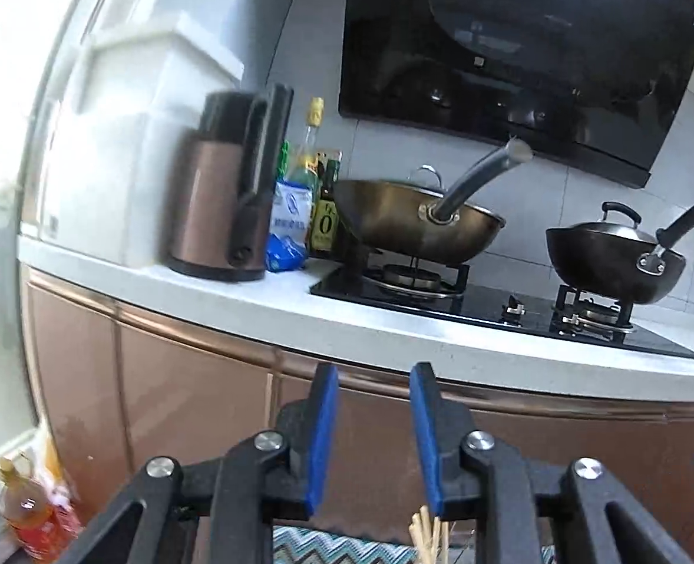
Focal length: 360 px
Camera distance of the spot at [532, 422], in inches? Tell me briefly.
About 15.1 in from the camera.
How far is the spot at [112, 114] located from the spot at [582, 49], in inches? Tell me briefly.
~34.4 in
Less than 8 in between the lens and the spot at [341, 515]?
No.
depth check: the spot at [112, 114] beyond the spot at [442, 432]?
Yes.
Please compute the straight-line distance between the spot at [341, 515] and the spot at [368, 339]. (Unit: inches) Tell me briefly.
Estimated: 11.3 in.
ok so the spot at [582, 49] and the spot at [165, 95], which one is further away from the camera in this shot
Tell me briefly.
My answer is the spot at [582, 49].
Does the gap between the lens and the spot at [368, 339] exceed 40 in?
No.
